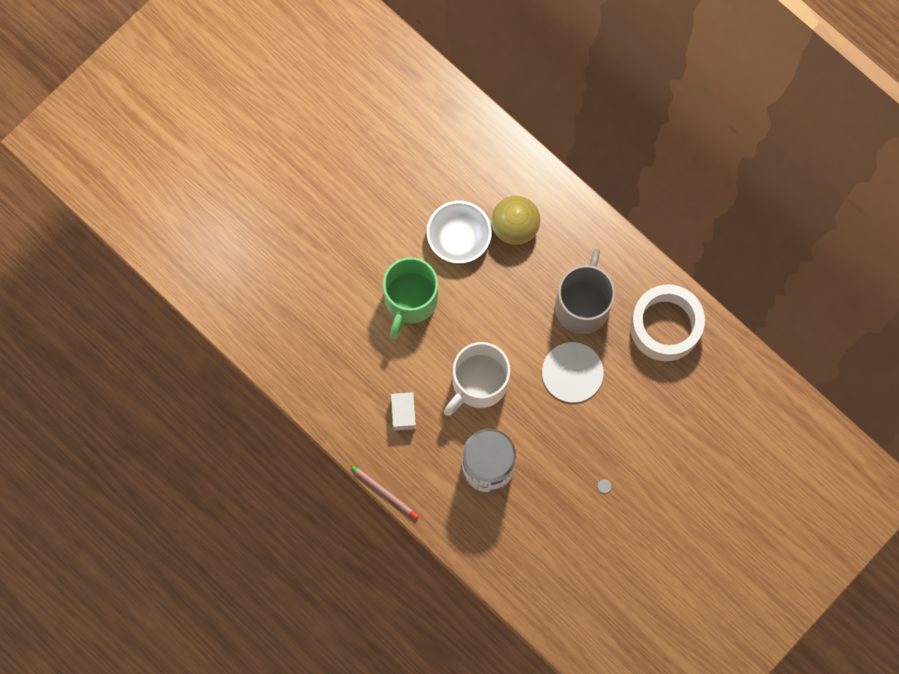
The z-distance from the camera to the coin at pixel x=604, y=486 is 2.77 metres.
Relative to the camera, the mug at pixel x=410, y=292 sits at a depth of 2.83 metres.
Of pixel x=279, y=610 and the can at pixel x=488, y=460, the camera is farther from pixel x=279, y=610.
